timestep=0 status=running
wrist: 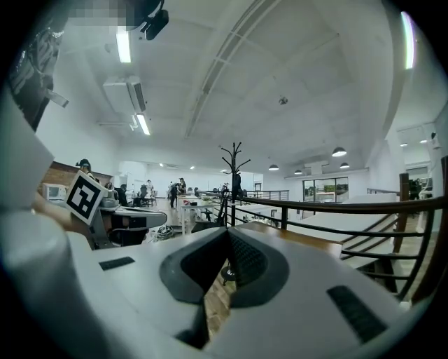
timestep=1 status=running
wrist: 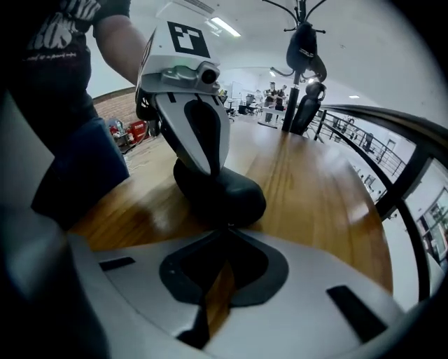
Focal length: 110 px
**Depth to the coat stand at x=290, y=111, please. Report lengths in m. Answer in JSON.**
{"result_m": 0.47}

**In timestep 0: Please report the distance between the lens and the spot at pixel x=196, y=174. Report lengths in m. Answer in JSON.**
{"result_m": 5.38}

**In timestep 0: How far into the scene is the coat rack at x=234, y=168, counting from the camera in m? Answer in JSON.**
{"result_m": 1.28}

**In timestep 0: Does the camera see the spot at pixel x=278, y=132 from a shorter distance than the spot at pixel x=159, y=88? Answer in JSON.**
{"result": false}

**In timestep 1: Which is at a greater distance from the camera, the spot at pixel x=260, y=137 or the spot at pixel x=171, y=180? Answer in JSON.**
{"result": "spot at pixel x=260, y=137"}

